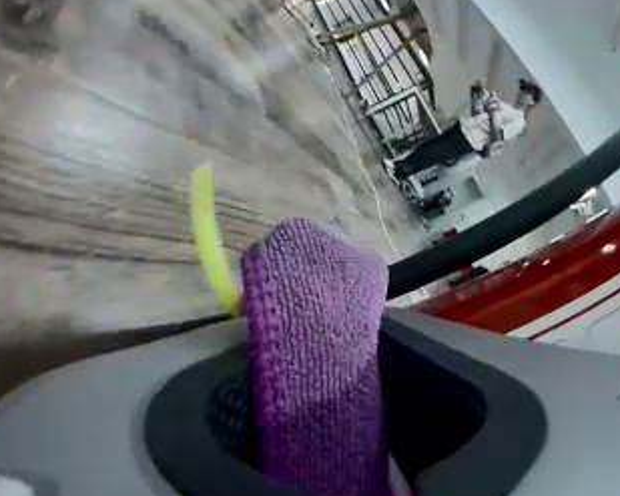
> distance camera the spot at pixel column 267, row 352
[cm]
8.8 centimeters.
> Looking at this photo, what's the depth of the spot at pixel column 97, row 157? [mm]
156 millimeters.
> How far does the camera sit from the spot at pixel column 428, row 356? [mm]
83 millimeters.
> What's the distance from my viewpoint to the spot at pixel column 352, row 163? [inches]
38.3 inches.
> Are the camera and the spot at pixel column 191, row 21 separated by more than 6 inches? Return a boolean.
True
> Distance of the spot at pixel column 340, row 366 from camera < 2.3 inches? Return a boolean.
False
